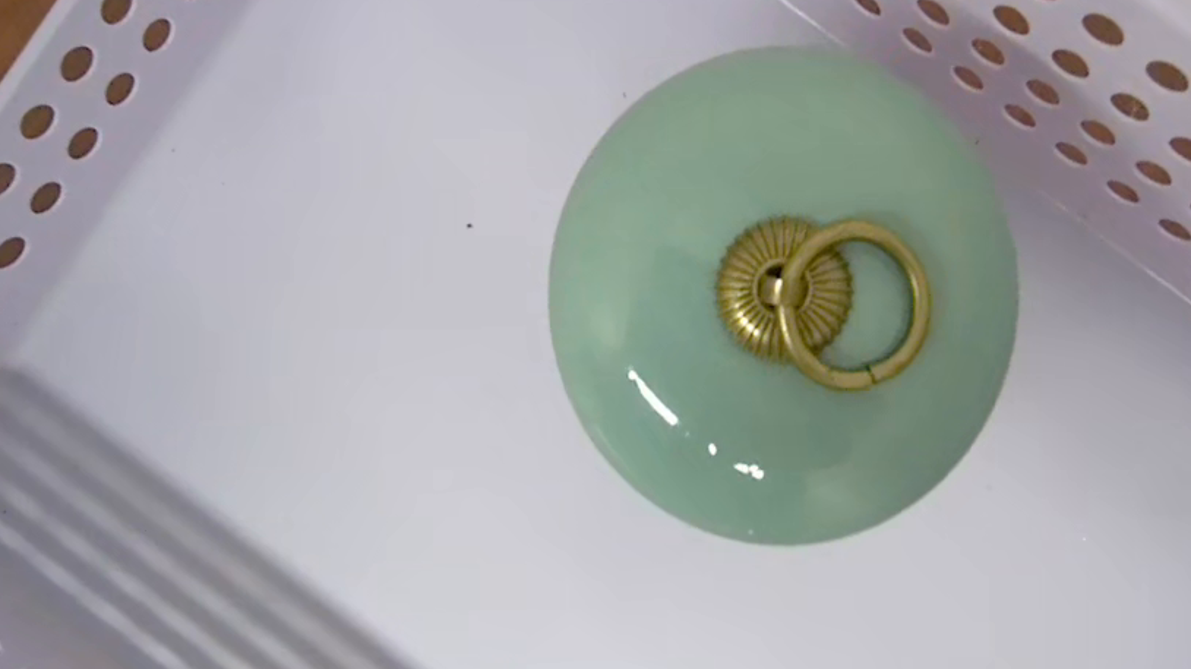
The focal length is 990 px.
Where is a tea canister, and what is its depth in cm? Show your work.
Pixel: (679, 384)
Edge pixels: (615, 124), (950, 471)
Size in pixels = sqrt((950 - 615)^2 + (471 - 124)^2) = 482 px
True size ≈ 7.7 cm
Depth = focal length * true size / size in pixels = 990 * 7.7 / 482 = 15.8 cm
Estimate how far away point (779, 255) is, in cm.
15.5
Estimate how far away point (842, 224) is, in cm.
15.2
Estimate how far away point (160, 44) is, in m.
0.236
